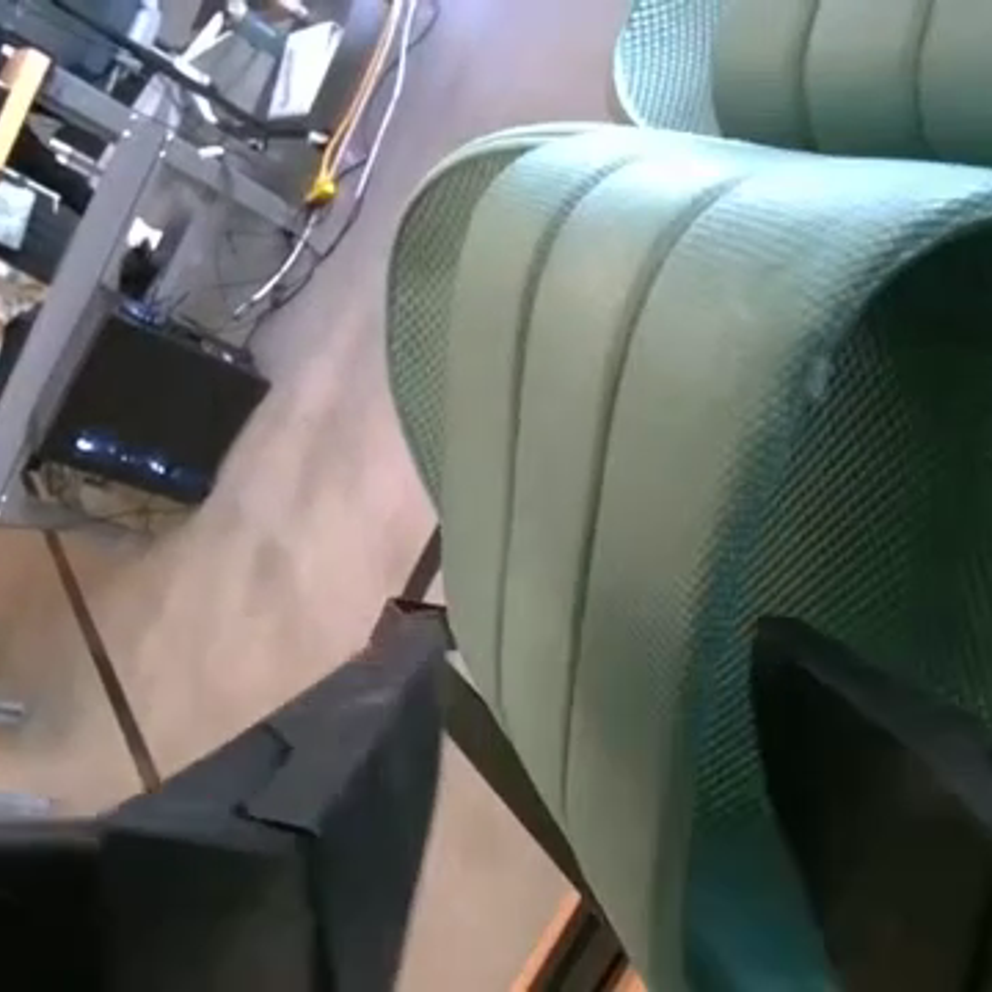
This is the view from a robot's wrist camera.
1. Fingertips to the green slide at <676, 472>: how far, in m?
approximately 0.027 m
